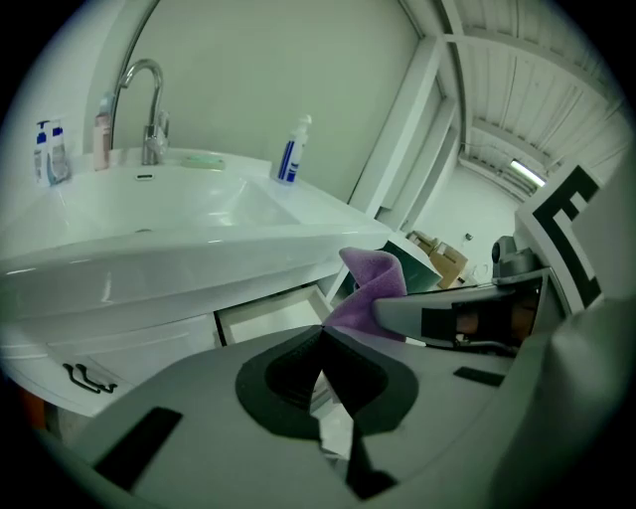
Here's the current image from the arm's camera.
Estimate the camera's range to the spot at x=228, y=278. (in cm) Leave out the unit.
12.0

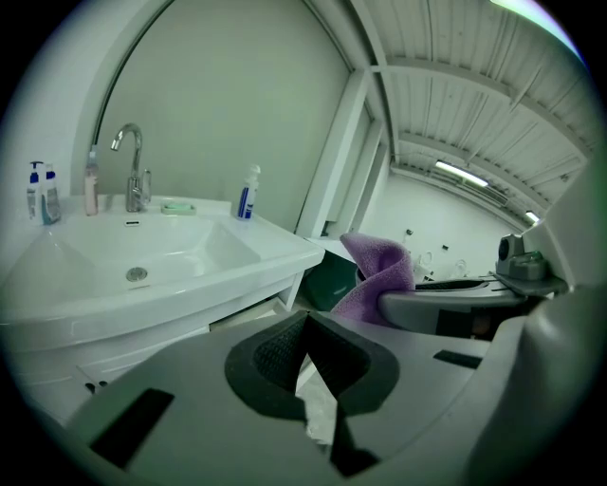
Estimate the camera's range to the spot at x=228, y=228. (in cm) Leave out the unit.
46.8

